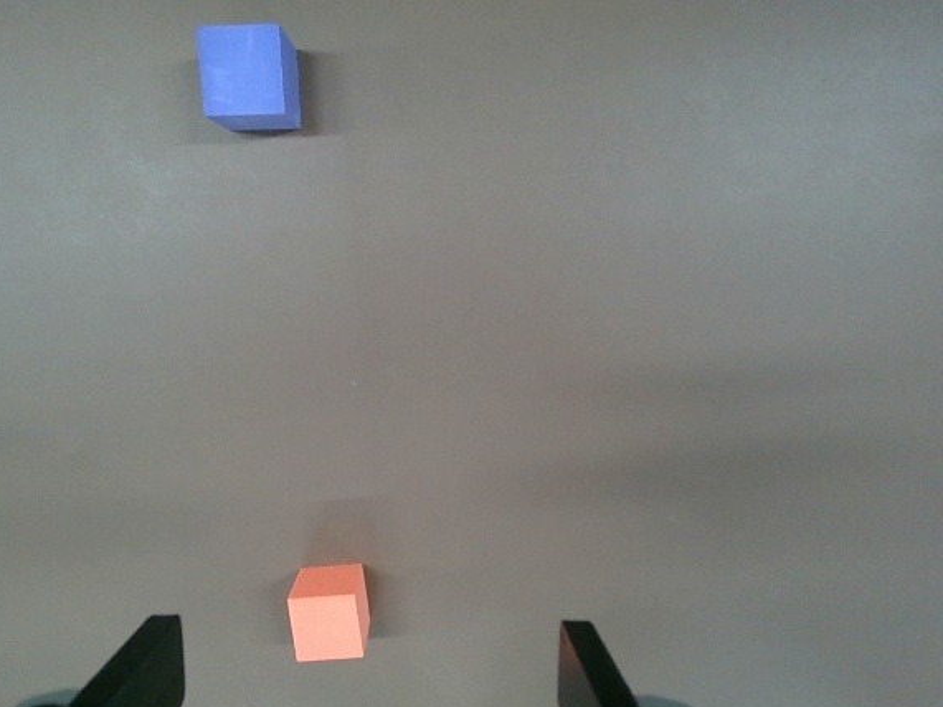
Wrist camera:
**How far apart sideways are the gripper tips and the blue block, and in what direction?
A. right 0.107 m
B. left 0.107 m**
B.

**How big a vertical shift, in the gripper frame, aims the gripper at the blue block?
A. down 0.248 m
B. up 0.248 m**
B.

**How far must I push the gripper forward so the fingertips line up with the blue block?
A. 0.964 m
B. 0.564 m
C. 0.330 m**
C.

